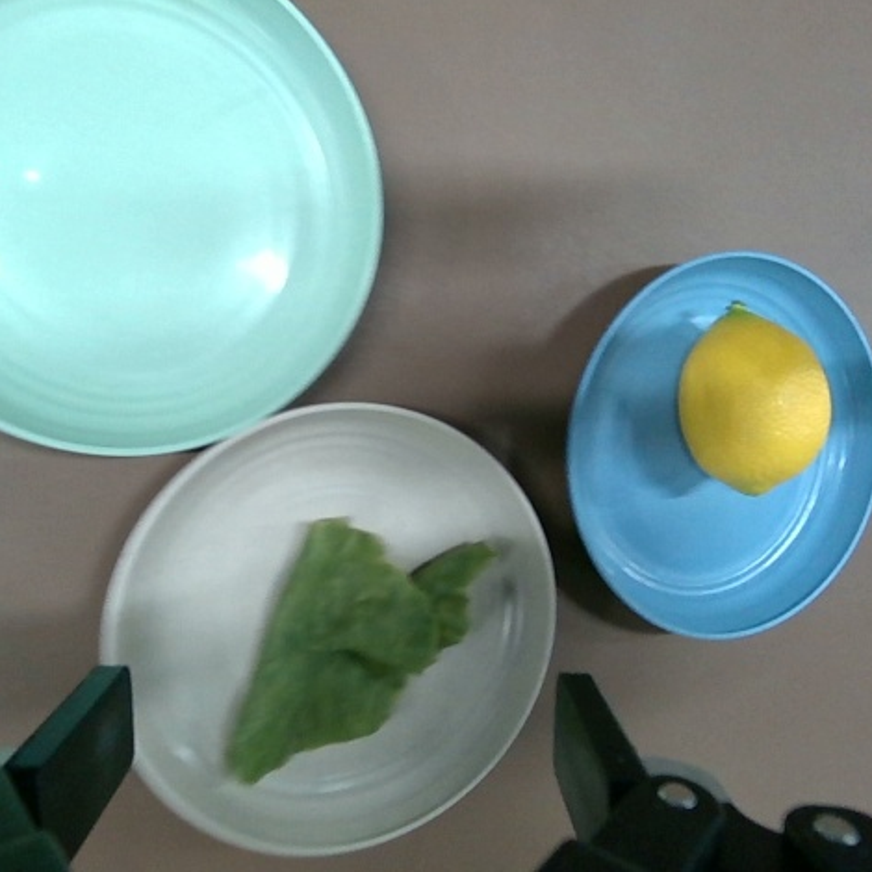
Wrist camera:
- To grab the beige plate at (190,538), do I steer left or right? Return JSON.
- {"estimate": "left"}
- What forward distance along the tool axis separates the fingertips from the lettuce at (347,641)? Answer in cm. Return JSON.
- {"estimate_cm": 14.5}
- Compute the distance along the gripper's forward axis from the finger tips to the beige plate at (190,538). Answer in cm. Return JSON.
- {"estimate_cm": 13.7}
